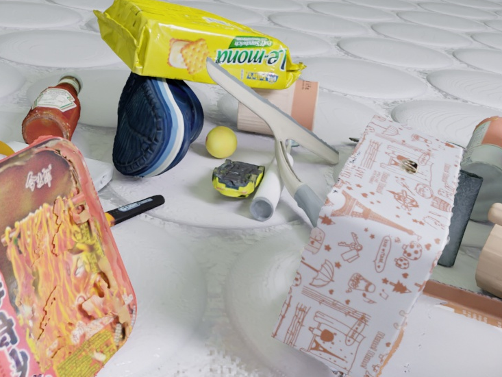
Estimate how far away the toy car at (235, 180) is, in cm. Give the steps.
Edges: (211, 177), (263, 177)
Physical size parallel to the image plane: about 5.8 cm
Size in pixels = 263 - 211 = 52 px
Focal length: about 630 px
Distance = focal length * physical size / size in pixels = 630 * 5.8 / 52 = 70.3 cm
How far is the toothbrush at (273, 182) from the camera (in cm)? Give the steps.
Edges: (287, 144), (257, 221)
Physical size parallel to the image plane: about 9.9 cm
Size in pixels = sqrt((287 - 257)^2 + (221 - 144)^2) = 83 px
Distance = focal length * physical size / size in pixels = 630 * 9.9 / 83 = 75.1 cm
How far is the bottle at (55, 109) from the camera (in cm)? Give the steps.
Edges: (69, 75), (69, 140)
Physical size parallel to the image plane: about 8.5 cm
Size in pixels = 140 - 75 = 65 px
Distance = focal length * physical size / size in pixels = 630 * 8.5 / 65 = 82.4 cm
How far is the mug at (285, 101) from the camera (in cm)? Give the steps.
Edges: (237, 113), (316, 103)
Physical size parallel to the image plane: about 11.4 cm
Size in pixels = sqrt((316 - 237)^2 + (113 - 103)^2) = 80 px
Distance = focal length * physical size / size in pixels = 630 * 11.4 / 80 = 89.8 cm
